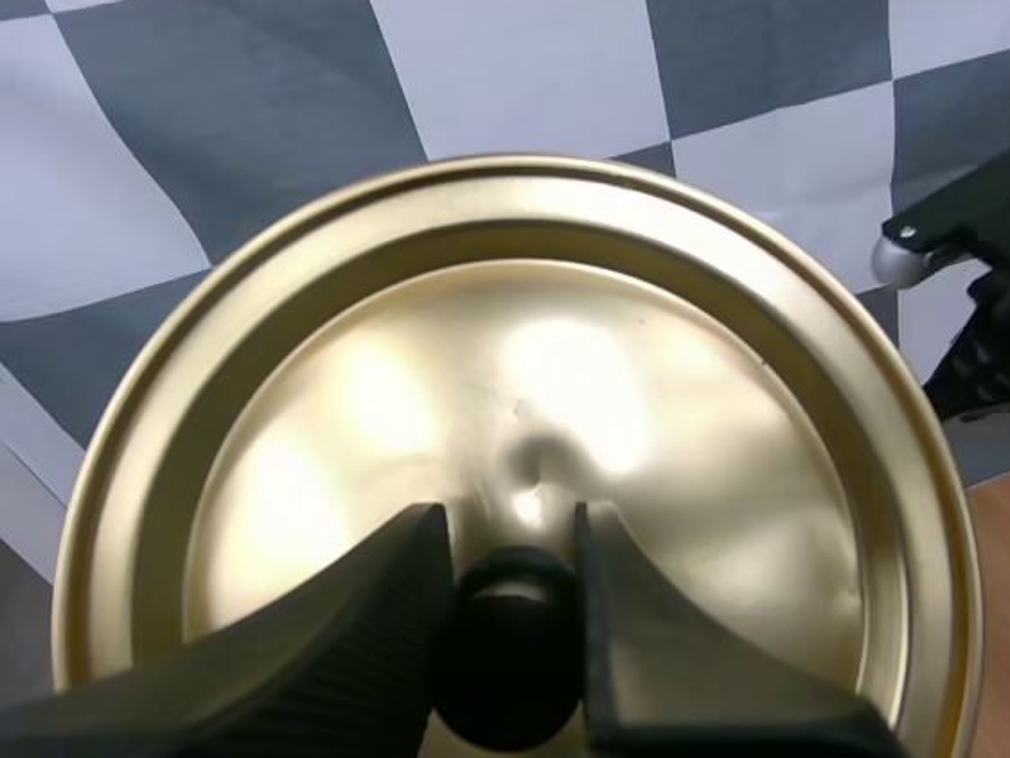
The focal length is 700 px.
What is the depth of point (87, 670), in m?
0.135
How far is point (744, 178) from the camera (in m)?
0.496
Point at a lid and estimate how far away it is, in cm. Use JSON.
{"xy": [509, 338], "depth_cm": 15.4}
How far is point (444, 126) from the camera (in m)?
0.449
